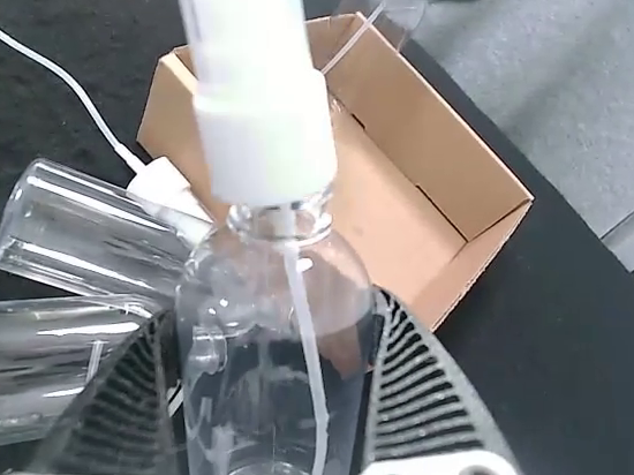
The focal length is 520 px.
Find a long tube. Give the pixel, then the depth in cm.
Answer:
(80, 93), 24.1 cm

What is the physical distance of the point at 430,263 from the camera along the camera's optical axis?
311 millimetres

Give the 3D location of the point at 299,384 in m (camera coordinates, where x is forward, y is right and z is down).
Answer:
(0.107, -0.004, 0.030)

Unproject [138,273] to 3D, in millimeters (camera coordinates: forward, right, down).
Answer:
(196, -67, 14)

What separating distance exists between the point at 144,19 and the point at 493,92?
0.405 meters

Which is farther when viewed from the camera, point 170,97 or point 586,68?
point 586,68

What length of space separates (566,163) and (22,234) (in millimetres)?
580

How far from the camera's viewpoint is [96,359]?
0.167 metres

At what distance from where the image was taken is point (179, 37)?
31.8 cm

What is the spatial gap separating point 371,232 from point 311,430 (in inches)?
7.70

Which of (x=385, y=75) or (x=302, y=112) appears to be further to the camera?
(x=385, y=75)

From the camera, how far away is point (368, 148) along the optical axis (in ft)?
1.126

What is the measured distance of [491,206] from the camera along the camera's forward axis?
325 mm

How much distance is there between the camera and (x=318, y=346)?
0.339 ft

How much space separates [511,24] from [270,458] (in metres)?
0.539

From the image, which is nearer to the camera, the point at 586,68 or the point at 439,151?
the point at 439,151

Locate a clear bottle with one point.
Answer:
(280, 270)

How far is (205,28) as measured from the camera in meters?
0.083

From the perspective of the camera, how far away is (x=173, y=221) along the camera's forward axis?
0.213 meters
